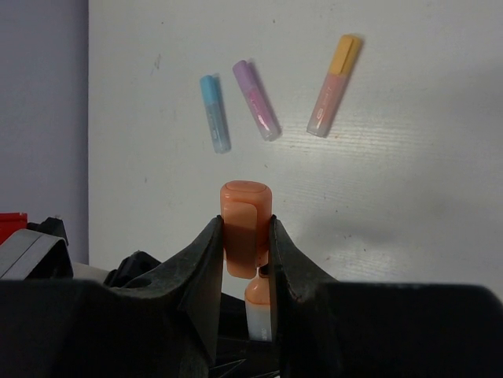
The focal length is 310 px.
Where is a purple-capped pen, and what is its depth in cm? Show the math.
Location: (268, 126)
Opposite edges: (238, 62), (273, 139)
Size in the image = sqrt((273 - 238)^2 + (139 - 62)^2) = 85 px
True size: about 11.9 cm
Distance from the camera = focal length * true size / size in the image = 310 * 11.9 / 85 = 43.4 cm
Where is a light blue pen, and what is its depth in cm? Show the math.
Location: (210, 90)
Opposite edges: (207, 76), (222, 152)
Size in the image = sqrt((222 - 207)^2 + (152 - 76)^2) = 77 px
True size: about 11.7 cm
Distance from the camera = focal length * true size / size in the image = 310 * 11.7 / 77 = 47.1 cm
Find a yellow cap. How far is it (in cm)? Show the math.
Location: (350, 43)
Opposite edges: (338, 74), (352, 36)
Size in the image = sqrt((352 - 338)^2 + (74 - 36)^2) = 40 px
True size: about 4.3 cm
Distance from the camera = focal length * true size / size in the image = 310 * 4.3 / 40 = 33.3 cm
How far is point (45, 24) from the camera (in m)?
0.639
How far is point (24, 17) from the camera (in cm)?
61.0
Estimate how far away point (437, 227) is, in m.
0.319
